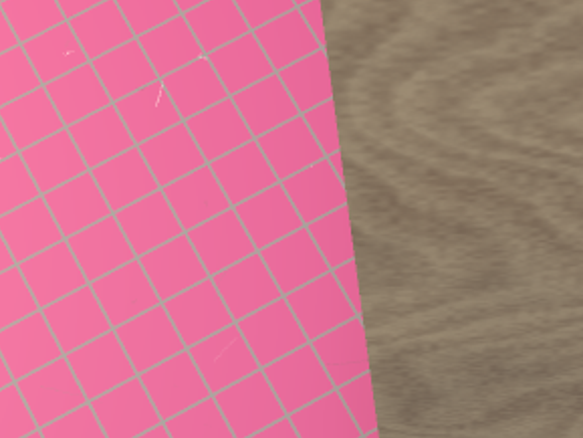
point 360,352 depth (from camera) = 60 centimetres
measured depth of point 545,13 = 28 centimetres
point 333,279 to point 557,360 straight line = 16 centimetres
